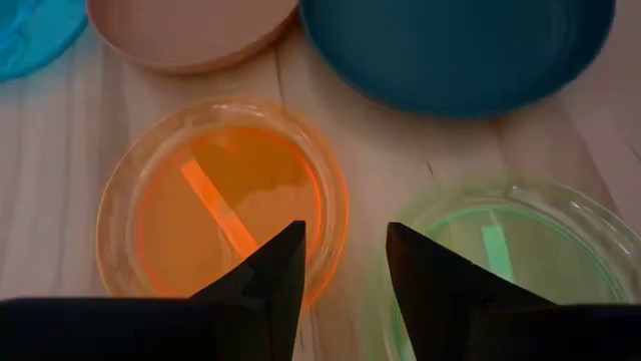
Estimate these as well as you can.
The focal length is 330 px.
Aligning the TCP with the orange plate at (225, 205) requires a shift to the left.
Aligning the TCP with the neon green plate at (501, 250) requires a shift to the right.
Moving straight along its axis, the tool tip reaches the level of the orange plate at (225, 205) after 4 inches.
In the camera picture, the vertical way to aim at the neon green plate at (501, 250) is down.
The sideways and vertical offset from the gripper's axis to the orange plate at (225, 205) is 3 inches to the left and 1 inch down.
